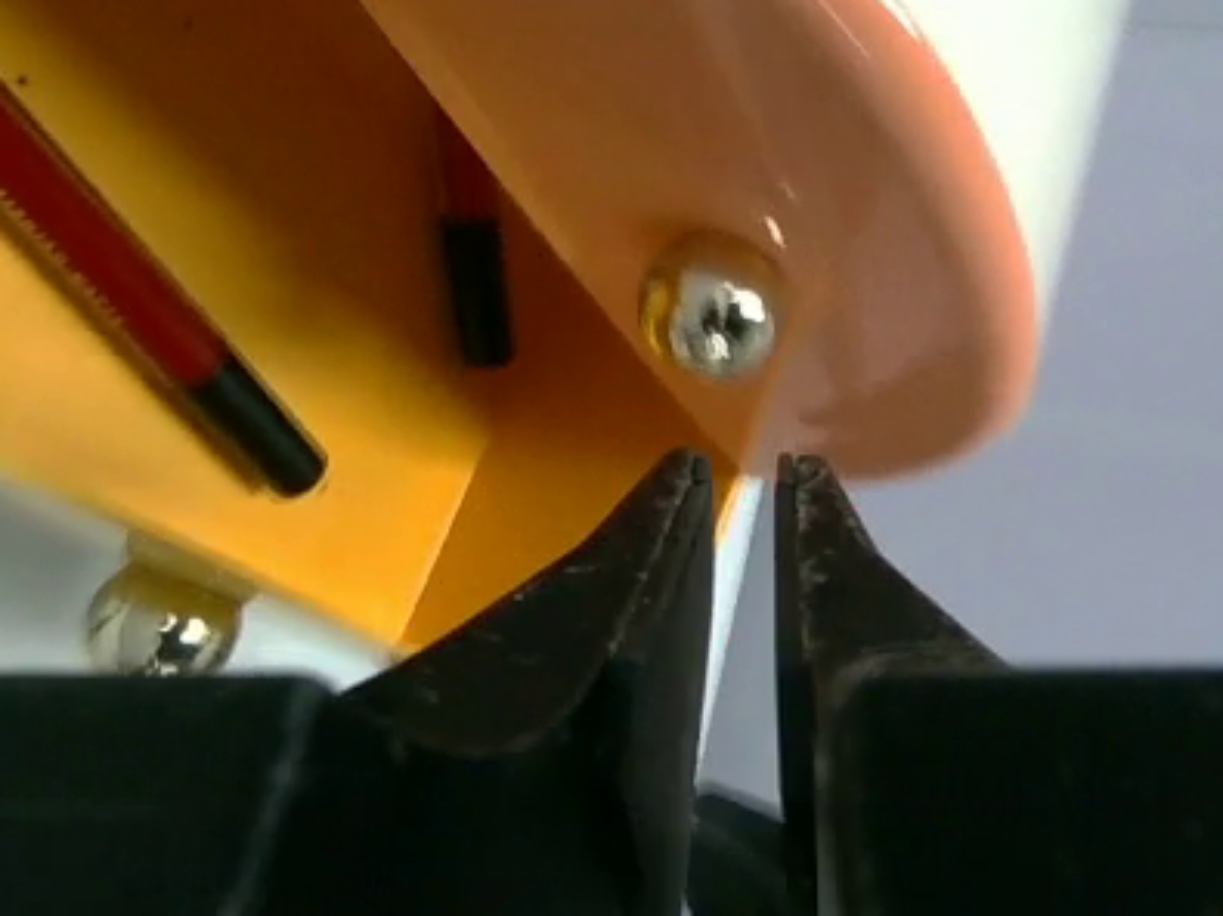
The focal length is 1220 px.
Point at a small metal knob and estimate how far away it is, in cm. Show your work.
Pixel: (153, 623)
Edge pixels: (90, 604), (226, 656)
Size in pixels = √((226 − 90)² + (656 − 604)²) = 146 px
True size ≈ 2.2 cm
Depth = focal length × true size / size in pixels = 1220 × 2.2 / 146 = 18.4 cm
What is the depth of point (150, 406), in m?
0.224
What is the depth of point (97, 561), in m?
0.332
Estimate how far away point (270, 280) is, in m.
0.248
